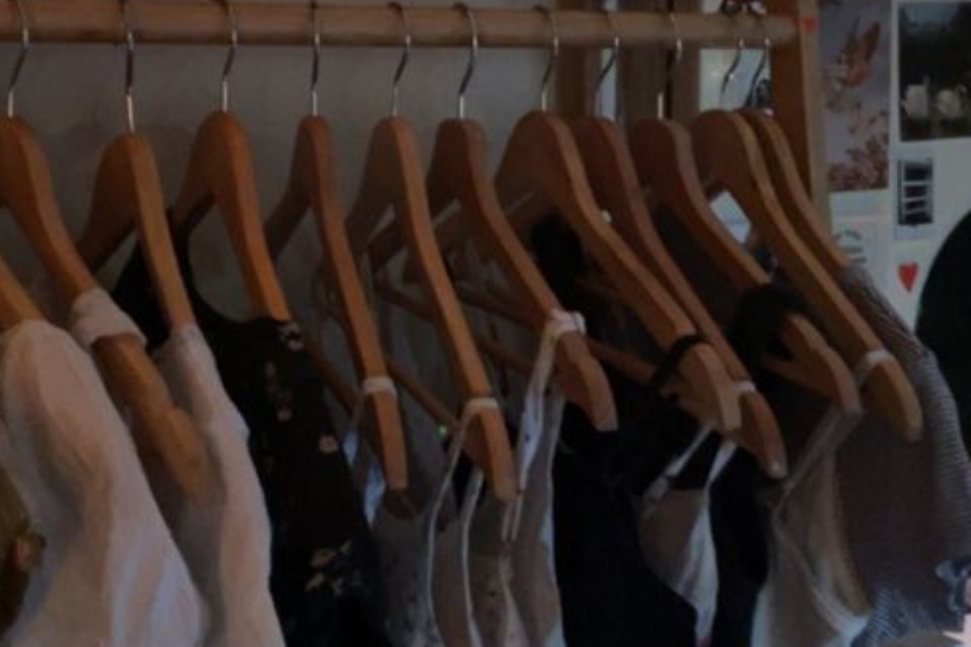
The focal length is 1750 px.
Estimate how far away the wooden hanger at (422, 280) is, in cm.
132.7
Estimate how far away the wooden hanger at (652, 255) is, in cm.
142.3
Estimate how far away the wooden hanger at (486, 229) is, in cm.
138.2
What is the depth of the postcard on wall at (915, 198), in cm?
202.0
